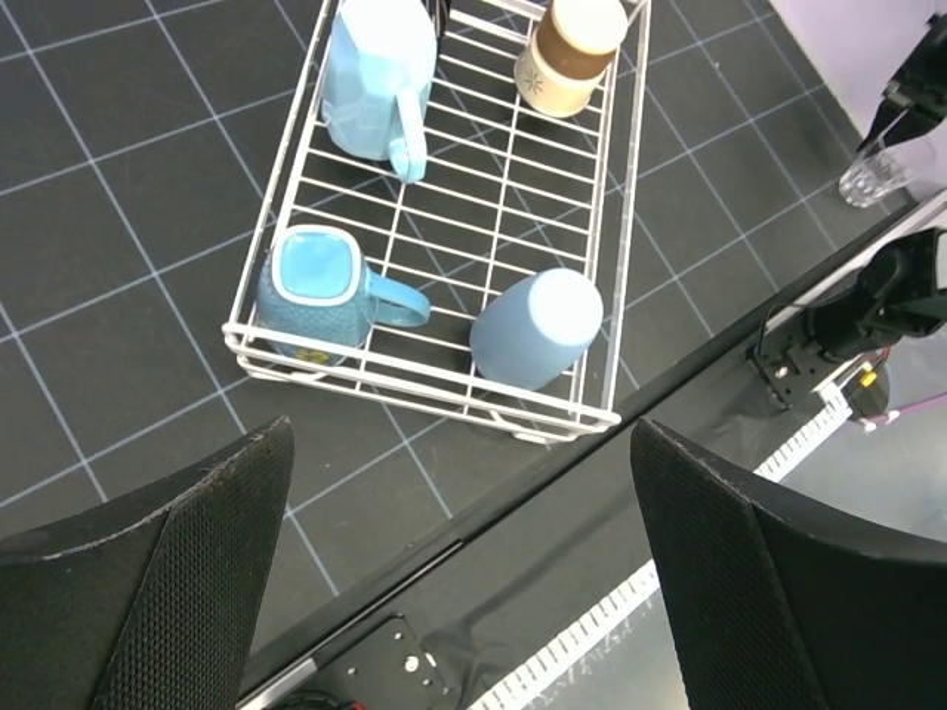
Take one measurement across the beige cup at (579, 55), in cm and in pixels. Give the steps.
Real size ~ 6.6 cm
Edges: (535, 31), (604, 70)
Size in pixels = sqrt((604 - 535)**2 + (70 - 31)**2) = 79 px
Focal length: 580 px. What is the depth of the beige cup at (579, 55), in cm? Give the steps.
Depth = focal length * real size / size in pixels = 580 * 6.6 / 79 = 48.5 cm
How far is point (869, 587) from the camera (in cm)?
6.0
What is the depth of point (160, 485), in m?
0.098
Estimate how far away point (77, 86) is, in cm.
47.3
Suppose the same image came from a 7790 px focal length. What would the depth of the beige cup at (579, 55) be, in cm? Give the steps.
Depth = focal length * real size / size in pixels = 7790 * 6.6 / 79 = 650.8 cm
